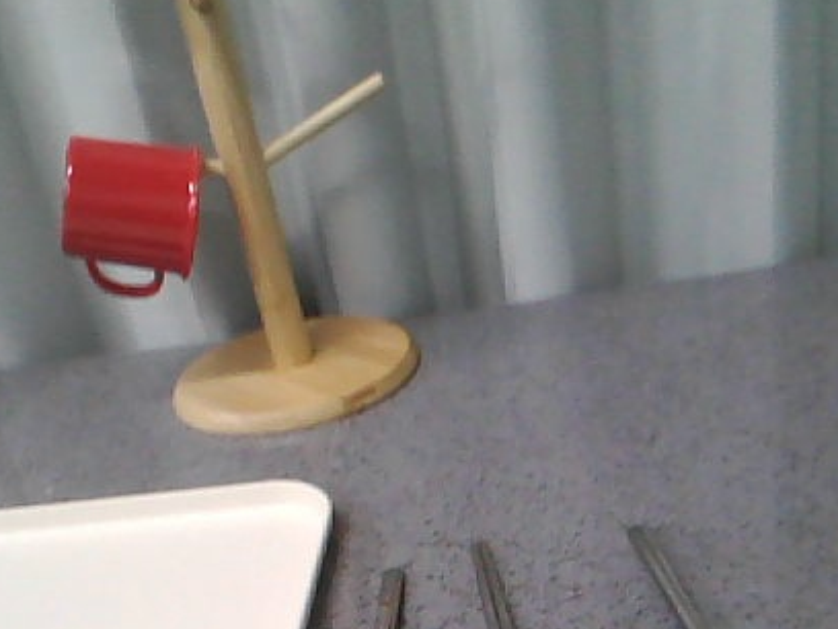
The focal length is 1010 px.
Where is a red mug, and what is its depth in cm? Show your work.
Location: (132, 192)
Edges: (63, 212), (199, 223)
Apparent size = √((199 − 63)² + (223 − 212)²) = 136 px
Actual size ≈ 6.7 cm
Distance from the camera = focal length × actual size ÷ apparent size = 1010 × 6.7 ÷ 136 = 49.8 cm
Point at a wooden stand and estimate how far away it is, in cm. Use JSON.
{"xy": [300, 373], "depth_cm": 59.6}
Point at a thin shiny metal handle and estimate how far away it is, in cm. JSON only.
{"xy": [643, 541], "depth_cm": 41.2}
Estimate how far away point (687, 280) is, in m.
0.66
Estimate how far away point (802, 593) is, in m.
0.37
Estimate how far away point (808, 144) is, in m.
0.63
